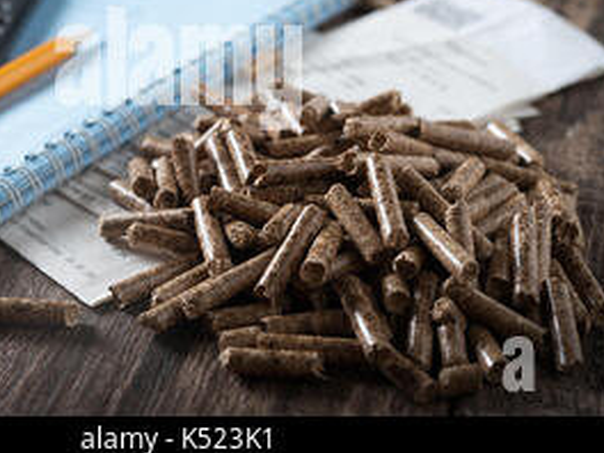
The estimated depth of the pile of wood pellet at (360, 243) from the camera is 347 mm.
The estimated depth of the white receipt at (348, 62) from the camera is 448 mm.
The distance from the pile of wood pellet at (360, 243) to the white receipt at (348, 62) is 111 mm.
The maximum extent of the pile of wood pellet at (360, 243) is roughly 116 mm.
